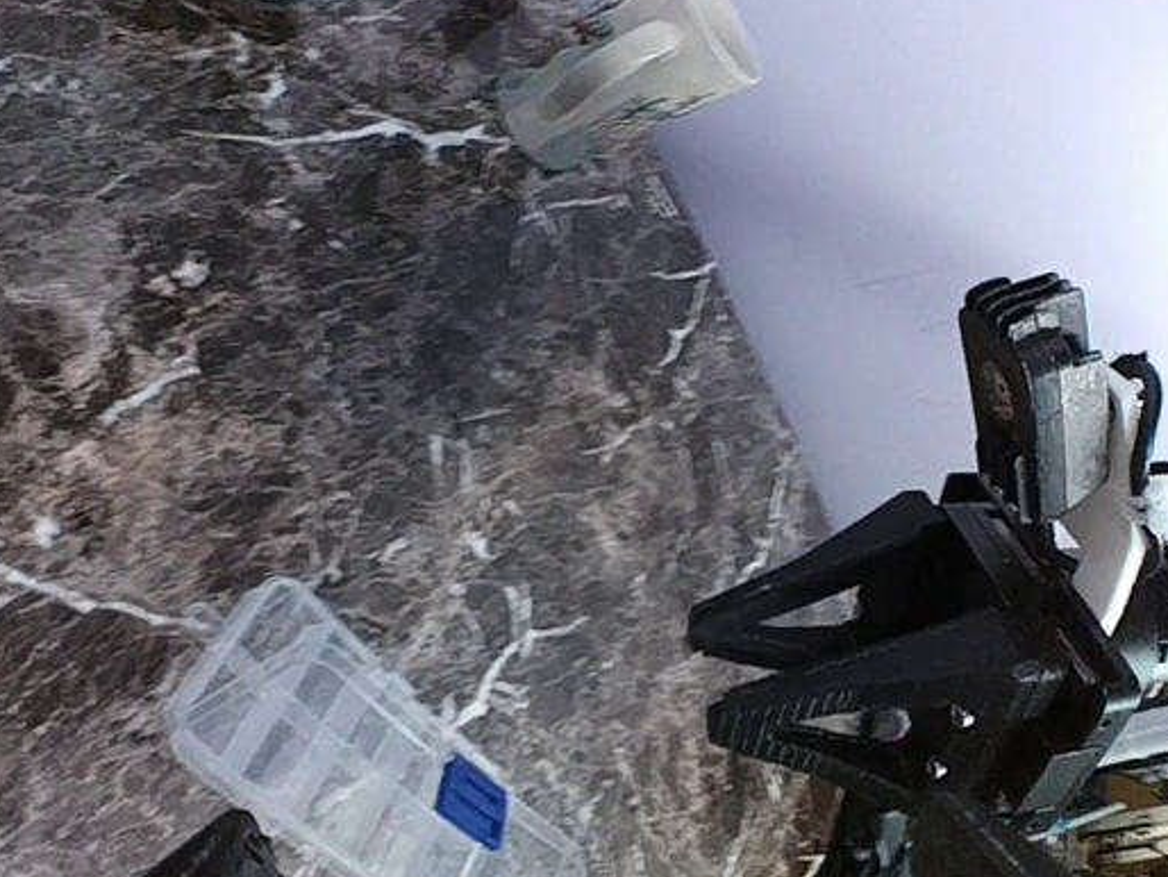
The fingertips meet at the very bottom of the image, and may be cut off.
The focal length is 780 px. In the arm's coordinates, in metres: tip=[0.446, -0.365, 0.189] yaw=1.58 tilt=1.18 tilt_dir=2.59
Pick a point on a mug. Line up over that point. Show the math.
Mug: pixel (664, 48)
Where the gripper would land: (138, 800)
Error right in the picture ≈ 0.115 m
Error up in the picture ≈ 0.340 m
Picture right, in the arm's axes = (cos(yaw), sin(yaw)) = (cos(1.58), sin(1.58)) = (-0.009, 1.000)
Picture up, in the arm's axes = (-sin(yaw), cos(yaw)) = (-1.000, -0.009)
Move = error right × picture right + error up × picture up = 0.115 × (-0.009, 1.000) + 0.340 × (-1.000, -0.009) = (-0.341, 0.112) m
New position = tip + move = (0.446, -0.365) + (-0.341, 0.112) = (0.105, -0.253) m
Distance to move = √((-0.341)² + 0.112²) = 0.359 m
Lined up before moving (within 0.02 m)? 0.359 ≥ 0.02, so no
